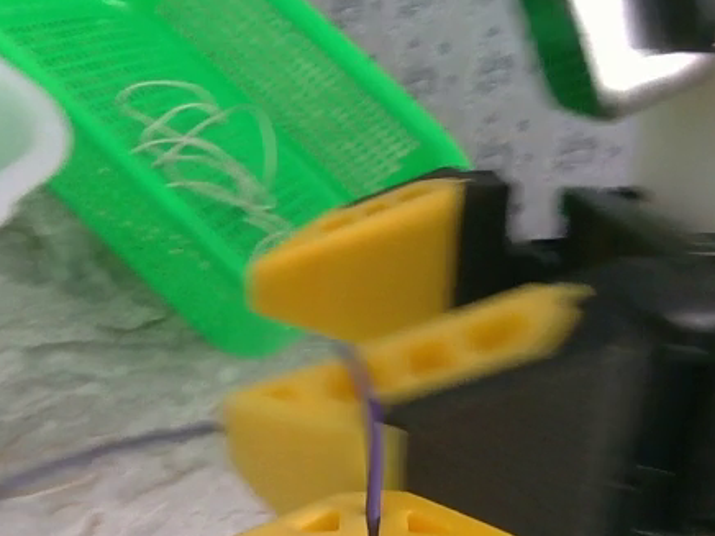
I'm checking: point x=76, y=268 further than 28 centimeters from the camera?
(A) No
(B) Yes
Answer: B
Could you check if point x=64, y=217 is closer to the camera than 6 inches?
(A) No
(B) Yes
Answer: A
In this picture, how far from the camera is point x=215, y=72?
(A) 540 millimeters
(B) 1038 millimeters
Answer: A
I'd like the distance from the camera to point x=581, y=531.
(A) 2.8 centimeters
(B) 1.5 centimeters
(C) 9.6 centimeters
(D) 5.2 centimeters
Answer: C
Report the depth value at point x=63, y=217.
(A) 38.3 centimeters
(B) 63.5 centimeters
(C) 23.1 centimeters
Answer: A
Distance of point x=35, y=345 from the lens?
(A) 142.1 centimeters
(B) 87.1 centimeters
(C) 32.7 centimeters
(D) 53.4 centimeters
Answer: C
